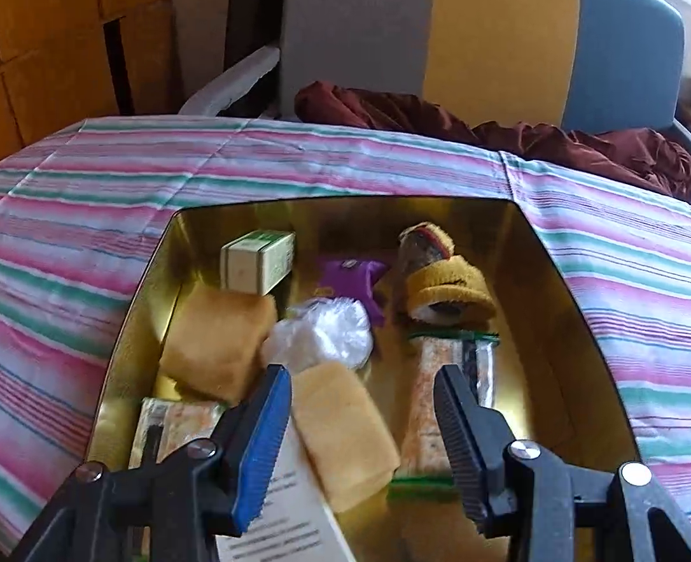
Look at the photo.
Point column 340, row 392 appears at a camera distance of 17 centimeters.
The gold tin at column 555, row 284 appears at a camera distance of 24 centimeters.
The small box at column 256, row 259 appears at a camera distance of 24 centimeters.
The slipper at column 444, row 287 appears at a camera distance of 25 centimeters.
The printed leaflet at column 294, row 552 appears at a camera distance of 12 centimeters.
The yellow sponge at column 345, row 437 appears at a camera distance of 16 centimeters.
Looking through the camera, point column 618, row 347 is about 25 centimeters away.
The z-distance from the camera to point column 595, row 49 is 72 centimeters.
